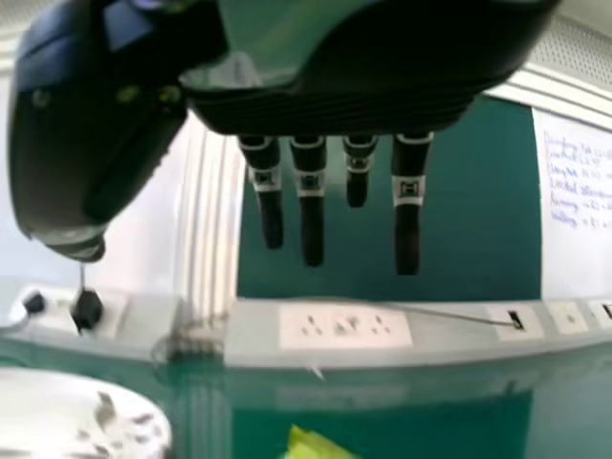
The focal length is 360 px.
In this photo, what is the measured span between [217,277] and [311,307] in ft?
0.571

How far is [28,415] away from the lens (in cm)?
22.5

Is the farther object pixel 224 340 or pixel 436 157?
pixel 436 157

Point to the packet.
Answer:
(316, 446)

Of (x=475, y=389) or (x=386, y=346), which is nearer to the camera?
(x=475, y=389)

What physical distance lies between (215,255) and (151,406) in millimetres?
357

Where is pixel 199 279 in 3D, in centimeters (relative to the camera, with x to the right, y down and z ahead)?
(-22.4, 8.9, 61.0)

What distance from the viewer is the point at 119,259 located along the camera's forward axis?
1.942 feet

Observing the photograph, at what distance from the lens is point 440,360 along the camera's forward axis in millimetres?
553

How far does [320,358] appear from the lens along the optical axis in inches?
20.74

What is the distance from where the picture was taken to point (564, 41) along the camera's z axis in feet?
2.592

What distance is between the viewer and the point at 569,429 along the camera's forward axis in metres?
0.265

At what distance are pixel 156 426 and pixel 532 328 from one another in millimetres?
648

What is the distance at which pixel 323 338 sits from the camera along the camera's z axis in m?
0.548

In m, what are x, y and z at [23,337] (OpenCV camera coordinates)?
(-0.502, 0.179, 0.453)

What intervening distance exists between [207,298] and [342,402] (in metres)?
0.327

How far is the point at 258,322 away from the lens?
564 mm

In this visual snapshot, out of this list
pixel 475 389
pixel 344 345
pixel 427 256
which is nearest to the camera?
pixel 475 389
